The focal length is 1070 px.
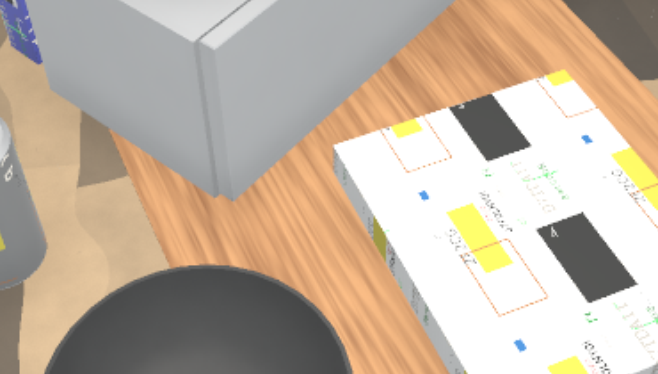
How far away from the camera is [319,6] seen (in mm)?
746

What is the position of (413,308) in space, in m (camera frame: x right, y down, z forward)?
(0.056, 0.081, 0.725)

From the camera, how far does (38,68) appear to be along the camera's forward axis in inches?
34.87

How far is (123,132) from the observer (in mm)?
826

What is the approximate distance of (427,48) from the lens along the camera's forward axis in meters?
0.89

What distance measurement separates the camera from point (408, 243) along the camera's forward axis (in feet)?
2.38

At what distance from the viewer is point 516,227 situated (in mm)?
732

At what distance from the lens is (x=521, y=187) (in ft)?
2.47

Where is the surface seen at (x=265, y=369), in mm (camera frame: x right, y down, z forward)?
(-41, 117, 690)

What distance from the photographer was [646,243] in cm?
72.3

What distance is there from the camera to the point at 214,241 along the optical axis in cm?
76.6
